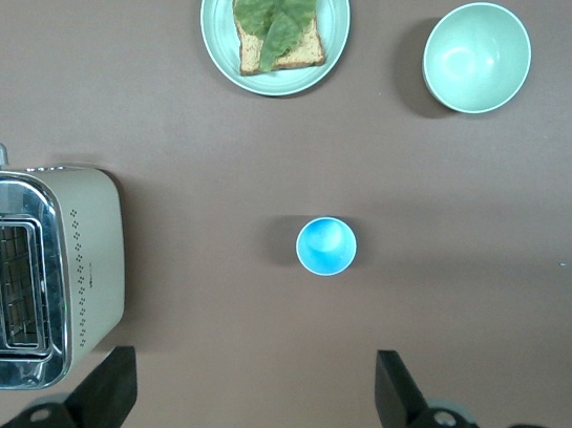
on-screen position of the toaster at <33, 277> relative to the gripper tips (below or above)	above
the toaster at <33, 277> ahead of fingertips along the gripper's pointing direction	27.8 cm
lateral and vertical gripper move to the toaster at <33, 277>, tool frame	26.5 cm left / 2.7 cm down
